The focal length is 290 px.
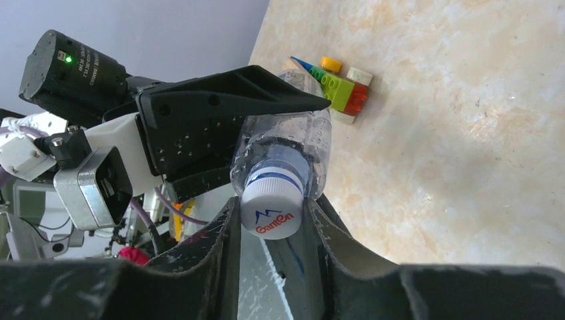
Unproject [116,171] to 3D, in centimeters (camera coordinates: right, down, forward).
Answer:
(-10.9, 0.6, 18.8)

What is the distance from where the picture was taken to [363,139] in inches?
12.77

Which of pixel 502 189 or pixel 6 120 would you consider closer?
pixel 502 189

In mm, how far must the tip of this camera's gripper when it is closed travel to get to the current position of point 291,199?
19

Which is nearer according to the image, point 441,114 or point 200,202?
point 441,114

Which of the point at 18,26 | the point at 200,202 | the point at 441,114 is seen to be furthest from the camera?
the point at 200,202

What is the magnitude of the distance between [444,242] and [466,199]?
3.9cm

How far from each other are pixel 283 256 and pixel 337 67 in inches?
10.85

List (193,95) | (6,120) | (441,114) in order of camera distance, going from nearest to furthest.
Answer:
1. (193,95)
2. (441,114)
3. (6,120)

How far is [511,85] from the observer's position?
8.05 inches

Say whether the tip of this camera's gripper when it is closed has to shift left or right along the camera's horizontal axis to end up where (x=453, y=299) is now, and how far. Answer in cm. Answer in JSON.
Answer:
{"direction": "right", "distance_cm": 2.3}

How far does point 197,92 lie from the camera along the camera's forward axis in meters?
0.188

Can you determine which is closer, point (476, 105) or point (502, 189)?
point (502, 189)

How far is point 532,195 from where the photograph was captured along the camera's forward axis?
18.6 centimetres

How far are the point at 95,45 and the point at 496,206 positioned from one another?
0.722m

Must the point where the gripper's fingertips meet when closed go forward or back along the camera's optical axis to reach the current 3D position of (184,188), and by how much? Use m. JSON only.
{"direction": "forward", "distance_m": 0.063}

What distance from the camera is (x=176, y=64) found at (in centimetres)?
67.2

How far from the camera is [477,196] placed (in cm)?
21.5

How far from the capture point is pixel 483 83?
8.70 inches

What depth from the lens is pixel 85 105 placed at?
225 mm

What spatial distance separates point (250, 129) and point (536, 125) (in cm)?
19.0

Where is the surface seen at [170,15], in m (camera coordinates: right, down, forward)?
(-0.240, -0.313, 0.610)

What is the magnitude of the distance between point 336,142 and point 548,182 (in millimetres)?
213

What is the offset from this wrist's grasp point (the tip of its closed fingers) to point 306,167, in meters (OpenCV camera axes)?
(0.017, -0.017, 0.005)

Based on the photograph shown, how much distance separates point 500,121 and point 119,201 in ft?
0.891

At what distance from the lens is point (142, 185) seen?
0.215 metres

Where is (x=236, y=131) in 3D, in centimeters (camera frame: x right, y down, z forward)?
(-4.0, -2.6, 24.9)
